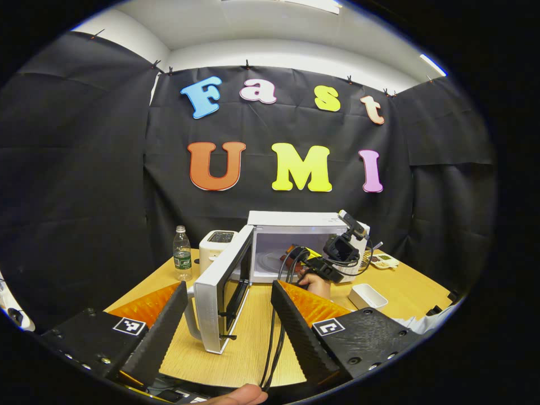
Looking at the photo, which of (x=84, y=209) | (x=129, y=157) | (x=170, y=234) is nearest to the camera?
(x=84, y=209)

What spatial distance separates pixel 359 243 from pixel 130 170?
1010 millimetres

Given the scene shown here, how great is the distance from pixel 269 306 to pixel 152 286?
35.8 cm

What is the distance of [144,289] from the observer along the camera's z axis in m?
0.38

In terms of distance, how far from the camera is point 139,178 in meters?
0.72

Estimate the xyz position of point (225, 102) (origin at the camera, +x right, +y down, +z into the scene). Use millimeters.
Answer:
(-217, -646, 847)

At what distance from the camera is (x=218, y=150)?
85.6 centimetres

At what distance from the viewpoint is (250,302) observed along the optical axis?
1.416ft

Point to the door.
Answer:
(221, 292)

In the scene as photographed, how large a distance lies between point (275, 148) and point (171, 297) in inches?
35.75

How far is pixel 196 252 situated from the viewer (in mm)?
754

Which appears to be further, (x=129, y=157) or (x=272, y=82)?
(x=272, y=82)

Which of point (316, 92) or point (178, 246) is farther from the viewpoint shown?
point (316, 92)

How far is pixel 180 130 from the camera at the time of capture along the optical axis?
806mm

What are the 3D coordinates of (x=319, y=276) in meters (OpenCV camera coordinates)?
(0.120, 0.188, 0.370)

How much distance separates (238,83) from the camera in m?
0.85

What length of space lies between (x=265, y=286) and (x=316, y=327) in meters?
0.51

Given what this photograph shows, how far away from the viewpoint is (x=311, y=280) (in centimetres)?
36.5
